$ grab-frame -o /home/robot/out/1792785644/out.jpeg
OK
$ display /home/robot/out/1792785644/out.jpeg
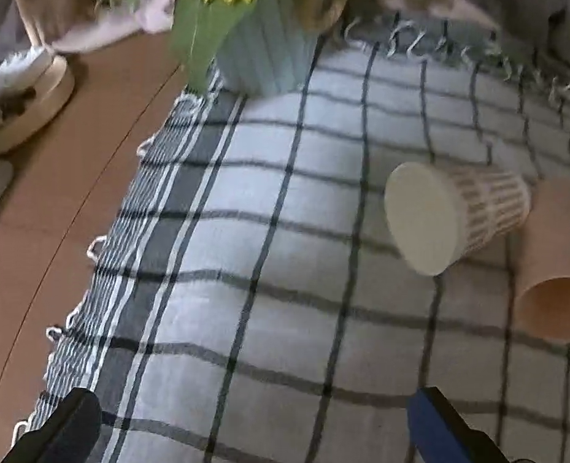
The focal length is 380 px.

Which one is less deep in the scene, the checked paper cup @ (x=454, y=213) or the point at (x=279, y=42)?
the checked paper cup @ (x=454, y=213)

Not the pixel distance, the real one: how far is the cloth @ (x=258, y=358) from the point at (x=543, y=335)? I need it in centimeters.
20.2 cm

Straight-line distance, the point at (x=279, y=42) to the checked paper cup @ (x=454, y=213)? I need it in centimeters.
21.0 cm

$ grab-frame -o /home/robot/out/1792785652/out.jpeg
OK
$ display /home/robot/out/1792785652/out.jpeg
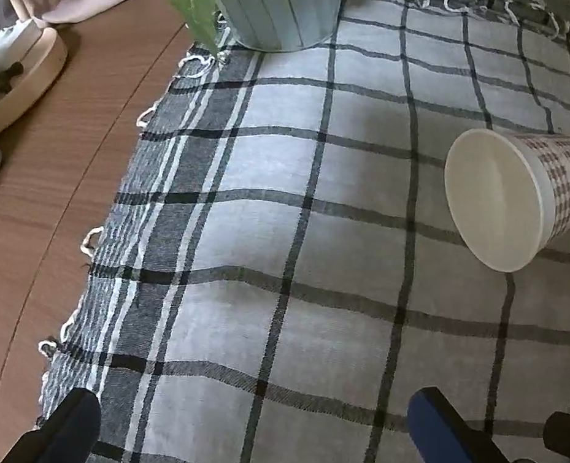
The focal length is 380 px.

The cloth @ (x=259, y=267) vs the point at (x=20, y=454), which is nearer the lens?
the point at (x=20, y=454)

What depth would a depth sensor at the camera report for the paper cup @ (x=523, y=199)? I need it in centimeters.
14.9 cm

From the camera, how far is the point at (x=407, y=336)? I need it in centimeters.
17.9 cm

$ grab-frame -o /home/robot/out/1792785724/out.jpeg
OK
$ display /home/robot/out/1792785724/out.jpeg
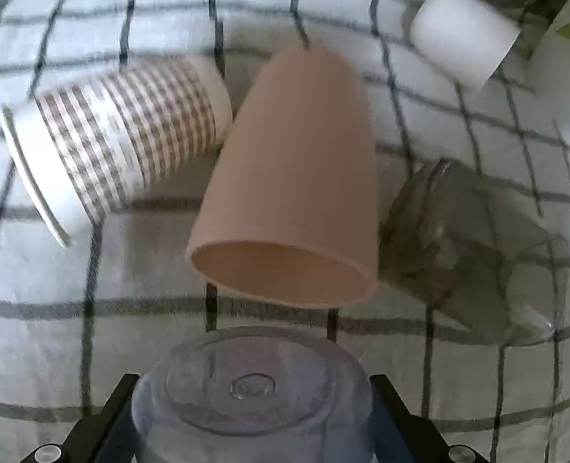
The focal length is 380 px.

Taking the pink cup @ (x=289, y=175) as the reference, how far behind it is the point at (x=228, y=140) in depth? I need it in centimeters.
2.3 cm

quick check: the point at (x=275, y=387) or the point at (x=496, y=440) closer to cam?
the point at (x=275, y=387)

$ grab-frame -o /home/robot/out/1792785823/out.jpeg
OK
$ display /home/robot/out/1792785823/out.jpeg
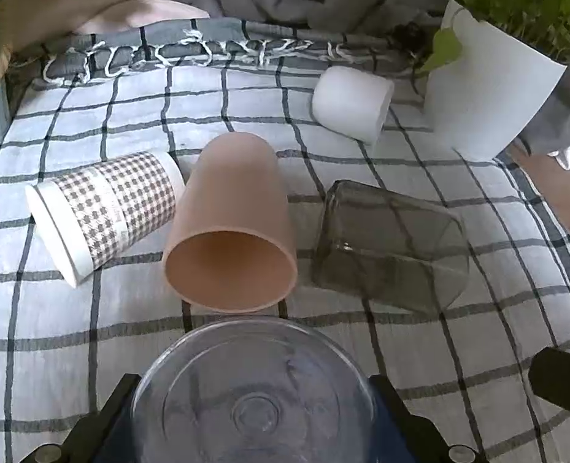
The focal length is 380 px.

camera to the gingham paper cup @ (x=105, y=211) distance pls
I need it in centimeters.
20.1 cm

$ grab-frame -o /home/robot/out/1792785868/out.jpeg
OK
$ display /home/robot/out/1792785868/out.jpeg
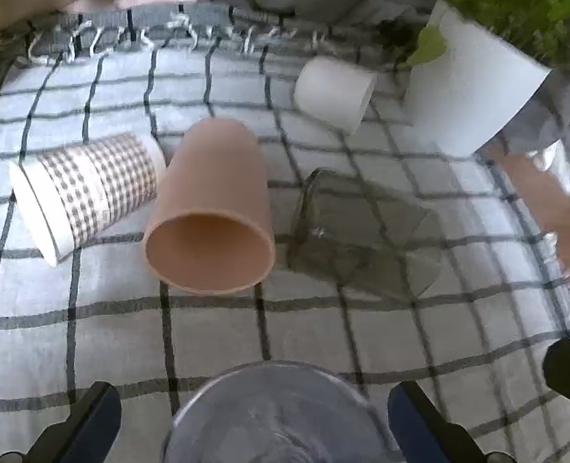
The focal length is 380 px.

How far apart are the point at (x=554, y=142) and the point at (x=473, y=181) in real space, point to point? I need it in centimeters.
19.4 cm

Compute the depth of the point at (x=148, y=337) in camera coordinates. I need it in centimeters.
20.7 cm

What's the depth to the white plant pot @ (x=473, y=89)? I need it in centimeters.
32.8 cm

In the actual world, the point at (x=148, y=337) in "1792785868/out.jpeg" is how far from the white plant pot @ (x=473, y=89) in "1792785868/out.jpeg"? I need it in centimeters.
36.4 cm

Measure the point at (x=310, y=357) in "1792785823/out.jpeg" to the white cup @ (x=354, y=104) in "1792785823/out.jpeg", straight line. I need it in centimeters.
26.7 cm

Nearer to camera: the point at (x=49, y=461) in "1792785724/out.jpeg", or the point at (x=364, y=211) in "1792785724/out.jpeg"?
the point at (x=49, y=461) in "1792785724/out.jpeg"

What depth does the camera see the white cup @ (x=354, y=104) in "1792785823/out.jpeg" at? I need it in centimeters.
32.1 cm

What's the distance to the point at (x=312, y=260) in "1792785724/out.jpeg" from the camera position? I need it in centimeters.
17.4 cm

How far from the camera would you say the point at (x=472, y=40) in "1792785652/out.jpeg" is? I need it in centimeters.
29.1 cm

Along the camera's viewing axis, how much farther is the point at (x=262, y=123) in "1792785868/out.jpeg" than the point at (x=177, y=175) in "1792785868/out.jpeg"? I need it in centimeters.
13.8 cm

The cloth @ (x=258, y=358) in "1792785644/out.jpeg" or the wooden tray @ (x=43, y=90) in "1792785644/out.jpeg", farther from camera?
the wooden tray

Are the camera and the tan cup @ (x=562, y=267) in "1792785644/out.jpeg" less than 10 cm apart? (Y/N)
N

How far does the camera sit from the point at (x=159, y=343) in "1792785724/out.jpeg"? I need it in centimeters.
16.4 cm

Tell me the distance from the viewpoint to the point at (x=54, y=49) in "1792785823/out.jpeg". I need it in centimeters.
35.6 cm

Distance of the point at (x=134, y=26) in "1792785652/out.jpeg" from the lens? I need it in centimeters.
36.9 cm

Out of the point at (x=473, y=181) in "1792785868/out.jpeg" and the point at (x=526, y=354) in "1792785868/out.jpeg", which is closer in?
the point at (x=526, y=354) in "1792785868/out.jpeg"

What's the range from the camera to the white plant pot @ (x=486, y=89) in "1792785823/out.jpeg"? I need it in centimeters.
31.7 cm

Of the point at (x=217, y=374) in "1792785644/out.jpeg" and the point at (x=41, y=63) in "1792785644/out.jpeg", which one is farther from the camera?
the point at (x=41, y=63) in "1792785644/out.jpeg"

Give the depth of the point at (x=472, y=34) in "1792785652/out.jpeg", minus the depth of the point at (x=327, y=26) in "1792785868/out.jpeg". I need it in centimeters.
-14.1 cm

